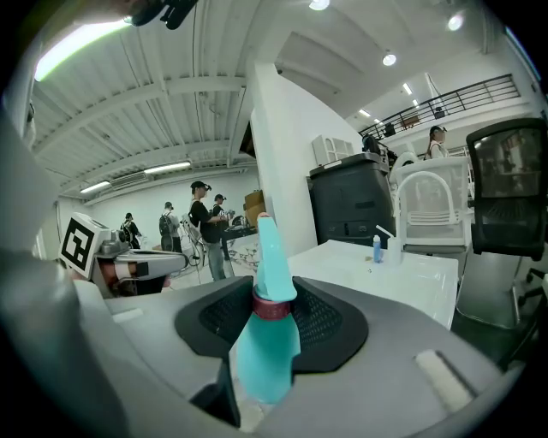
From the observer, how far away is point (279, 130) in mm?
908

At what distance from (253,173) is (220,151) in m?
1.261

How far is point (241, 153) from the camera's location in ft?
10.625

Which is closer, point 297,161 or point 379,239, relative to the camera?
point 379,239

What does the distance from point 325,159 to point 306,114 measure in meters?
1.071

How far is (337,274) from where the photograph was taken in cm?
46.7

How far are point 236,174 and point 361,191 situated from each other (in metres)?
3.820

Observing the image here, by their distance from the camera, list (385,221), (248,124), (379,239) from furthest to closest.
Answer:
1. (248,124)
2. (385,221)
3. (379,239)

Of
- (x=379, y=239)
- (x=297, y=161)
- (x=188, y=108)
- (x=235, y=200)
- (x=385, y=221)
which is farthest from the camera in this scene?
(x=235, y=200)

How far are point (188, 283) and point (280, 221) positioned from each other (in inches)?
85.73

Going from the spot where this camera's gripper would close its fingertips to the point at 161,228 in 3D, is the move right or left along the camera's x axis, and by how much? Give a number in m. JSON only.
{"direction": "left", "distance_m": 2.464}

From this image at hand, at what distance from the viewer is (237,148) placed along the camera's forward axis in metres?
2.894

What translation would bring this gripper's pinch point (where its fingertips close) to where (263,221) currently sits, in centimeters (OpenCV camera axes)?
(-0.4, -4.6, 1.7)

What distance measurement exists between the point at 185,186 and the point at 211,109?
2.754 meters

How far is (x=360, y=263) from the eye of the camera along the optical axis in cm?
48.9

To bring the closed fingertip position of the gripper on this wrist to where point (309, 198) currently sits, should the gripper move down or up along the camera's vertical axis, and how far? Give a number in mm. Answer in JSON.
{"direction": "up", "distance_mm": 182}

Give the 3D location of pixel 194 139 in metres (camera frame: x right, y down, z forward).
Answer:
(-1.788, -1.661, 2.376)

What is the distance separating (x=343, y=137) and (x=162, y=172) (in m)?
5.122

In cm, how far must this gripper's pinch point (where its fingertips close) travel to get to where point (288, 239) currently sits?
89.4

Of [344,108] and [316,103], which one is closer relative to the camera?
[316,103]

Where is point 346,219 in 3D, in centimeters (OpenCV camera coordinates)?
(49.6, 3.6, 83.2)

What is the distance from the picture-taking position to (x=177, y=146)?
2.301 m

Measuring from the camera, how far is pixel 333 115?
8.043 feet

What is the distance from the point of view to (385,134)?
3.616 meters

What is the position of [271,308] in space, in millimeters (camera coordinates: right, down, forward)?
(-3, 73, 87)

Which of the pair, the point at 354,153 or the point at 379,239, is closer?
the point at 379,239

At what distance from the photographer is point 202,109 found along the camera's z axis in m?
1.595
